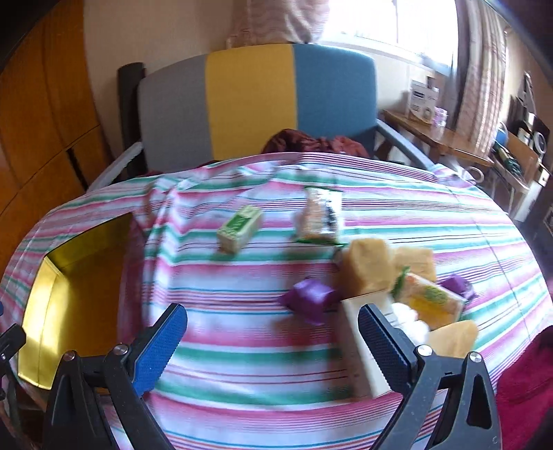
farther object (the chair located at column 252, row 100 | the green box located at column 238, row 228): The chair.
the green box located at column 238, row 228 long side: 3.2 inches.
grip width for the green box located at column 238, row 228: 1.6 inches.
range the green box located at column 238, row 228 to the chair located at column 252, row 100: 28.8 inches.
